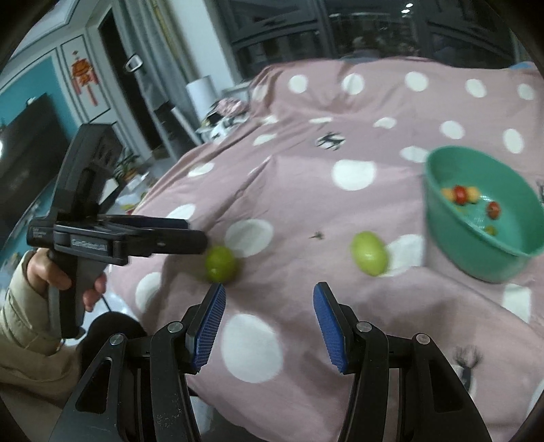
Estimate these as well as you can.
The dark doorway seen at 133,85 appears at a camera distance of 152.5 centimetres.
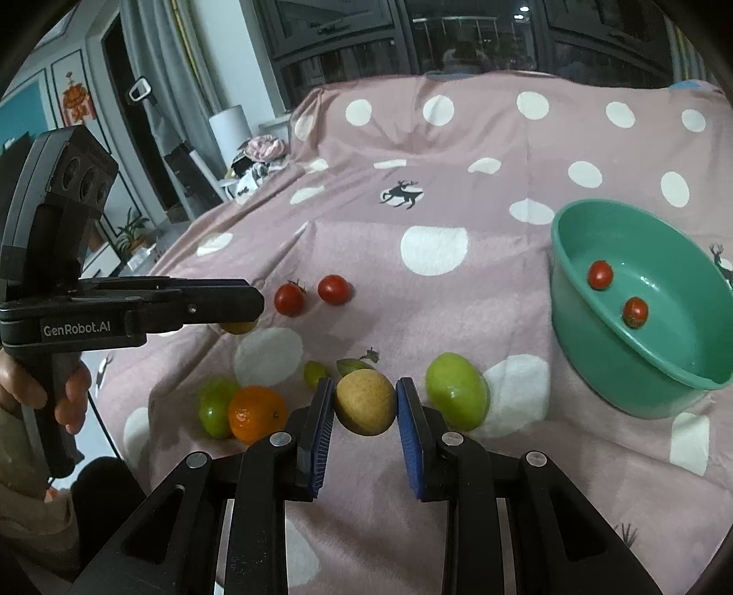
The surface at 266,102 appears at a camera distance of 104.1 centimetres.
